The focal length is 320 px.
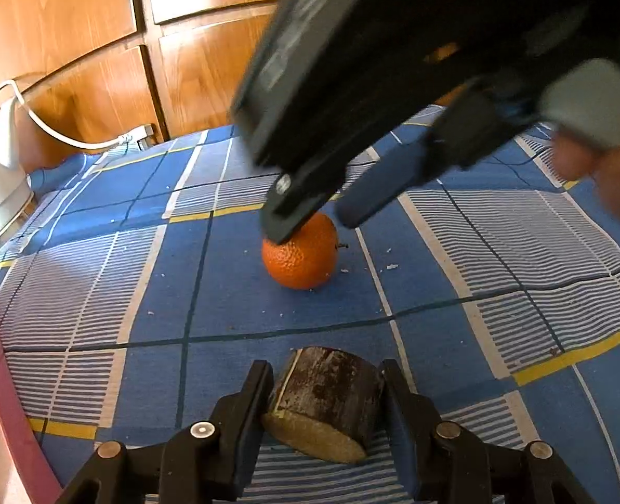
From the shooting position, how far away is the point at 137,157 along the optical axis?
0.344 metres

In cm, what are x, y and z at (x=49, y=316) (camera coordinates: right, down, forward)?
(-16.8, 3.5, 15.1)

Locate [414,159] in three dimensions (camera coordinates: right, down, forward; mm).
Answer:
(42, -38, 121)

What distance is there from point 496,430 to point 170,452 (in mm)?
110

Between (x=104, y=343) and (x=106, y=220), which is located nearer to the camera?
(x=104, y=343)

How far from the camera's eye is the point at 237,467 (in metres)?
0.061

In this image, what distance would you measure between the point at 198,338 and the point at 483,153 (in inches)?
5.82

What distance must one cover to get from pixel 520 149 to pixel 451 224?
0.177m

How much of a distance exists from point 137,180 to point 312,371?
0.285m

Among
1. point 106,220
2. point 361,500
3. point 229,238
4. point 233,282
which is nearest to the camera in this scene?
point 361,500

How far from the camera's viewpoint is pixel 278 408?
82 mm

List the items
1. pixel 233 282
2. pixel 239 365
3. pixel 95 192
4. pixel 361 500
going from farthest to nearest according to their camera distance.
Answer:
1. pixel 95 192
2. pixel 233 282
3. pixel 239 365
4. pixel 361 500

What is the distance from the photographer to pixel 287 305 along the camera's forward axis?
0.151 meters

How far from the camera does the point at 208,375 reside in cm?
12.2

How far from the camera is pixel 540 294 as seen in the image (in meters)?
0.139

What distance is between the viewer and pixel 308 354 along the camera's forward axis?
9.4 centimetres

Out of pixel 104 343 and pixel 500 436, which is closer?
pixel 500 436

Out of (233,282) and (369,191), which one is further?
(233,282)

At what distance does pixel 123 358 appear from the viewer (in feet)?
0.423

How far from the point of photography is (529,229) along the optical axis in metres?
0.186

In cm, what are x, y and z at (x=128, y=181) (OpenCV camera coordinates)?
(-18.6, -7.7, 28.5)

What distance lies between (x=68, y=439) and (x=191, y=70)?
1.363ft

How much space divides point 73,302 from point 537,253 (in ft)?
0.975
